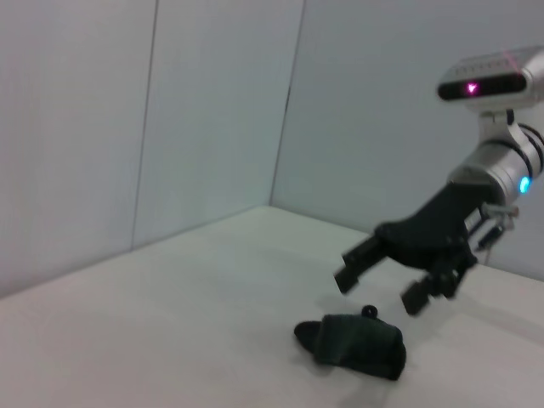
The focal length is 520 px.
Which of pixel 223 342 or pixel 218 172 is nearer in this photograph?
pixel 223 342

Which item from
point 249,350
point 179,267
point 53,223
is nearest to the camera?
point 249,350

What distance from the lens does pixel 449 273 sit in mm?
392

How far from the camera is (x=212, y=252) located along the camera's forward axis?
2.299ft

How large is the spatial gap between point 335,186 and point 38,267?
1.798ft

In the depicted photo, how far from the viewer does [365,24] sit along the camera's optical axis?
0.864 metres

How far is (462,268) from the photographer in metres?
0.403

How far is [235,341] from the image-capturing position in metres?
0.486

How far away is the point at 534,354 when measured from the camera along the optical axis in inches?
22.42

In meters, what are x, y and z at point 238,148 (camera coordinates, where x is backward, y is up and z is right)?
(-0.831, 0.094, -0.045)

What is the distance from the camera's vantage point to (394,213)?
90.5 centimetres

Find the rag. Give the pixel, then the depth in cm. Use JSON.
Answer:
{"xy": [353, 343], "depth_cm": 45.7}

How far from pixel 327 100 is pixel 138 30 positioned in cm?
42.9

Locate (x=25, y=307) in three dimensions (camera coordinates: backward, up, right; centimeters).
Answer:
(-48.3, -9.3, -22.3)

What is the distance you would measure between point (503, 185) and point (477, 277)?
1.276 ft

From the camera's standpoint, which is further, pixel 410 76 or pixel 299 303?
pixel 410 76

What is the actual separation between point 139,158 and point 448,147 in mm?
500

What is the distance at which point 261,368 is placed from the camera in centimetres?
45.0
